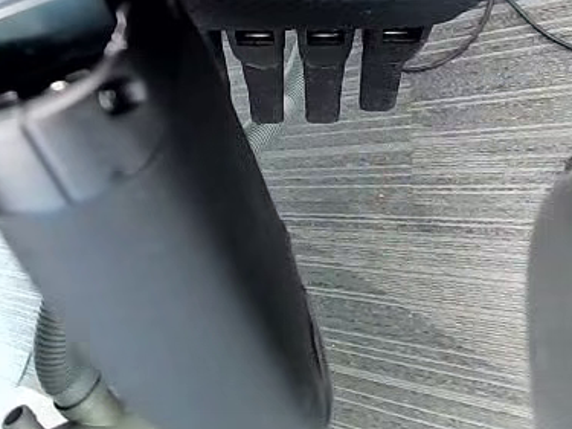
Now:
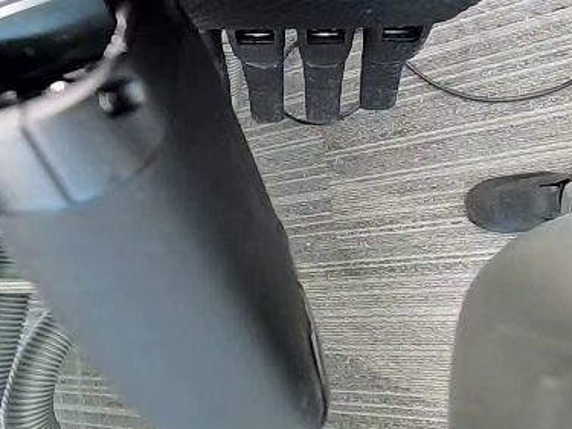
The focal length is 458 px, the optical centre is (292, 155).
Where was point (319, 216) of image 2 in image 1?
[396, 168]
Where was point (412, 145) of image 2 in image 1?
[512, 102]
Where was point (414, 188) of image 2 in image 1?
[507, 148]
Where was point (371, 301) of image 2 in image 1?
[442, 260]
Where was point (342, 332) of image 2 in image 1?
[407, 286]
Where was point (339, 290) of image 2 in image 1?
[409, 245]
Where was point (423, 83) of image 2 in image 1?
[534, 34]
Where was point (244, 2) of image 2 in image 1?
on the gripper
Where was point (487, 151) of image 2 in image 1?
out of view
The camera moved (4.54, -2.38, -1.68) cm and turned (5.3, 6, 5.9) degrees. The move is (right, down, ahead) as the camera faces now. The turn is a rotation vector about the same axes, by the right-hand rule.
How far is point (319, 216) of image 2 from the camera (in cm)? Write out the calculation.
Same point in image 1: (396, 168)
Lens distortion: small
Corrected for the turn = (396, 168) rotated by (-5.3, -6, -5.9) degrees = (350, 202)
Parallax in x = 350 - 319 = 31 px
Pixels from centre = 350 - 292 = 58 px
Depth = (focal length * move right - pixels from centre * move ahead) / parallax = (458 * 4.54 - 58 * (-1.68)) / 31 = (2079.32 - (-97.44)) / 31 = 2176.76 / 31 = 70.2 cm
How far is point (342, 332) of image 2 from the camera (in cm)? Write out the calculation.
Same point in image 1: (407, 286)
Lens distortion: small
Corrected for the turn = (407, 286) rotated by (-5.3, -6, -5.9) degrees = (375, 319)
Parallax in x = 375 - 342 = 33 px
Pixels from centre = 375 - 292 = 83 px
Depth = (focal length * move right - pixels from centre * move ahead) / parallax = (458 * 4.54 - 83 * (-1.68)) / 33 = (2079.32 - (-139.44)) / 33 = 2218.76 / 33 = 67.2 cm
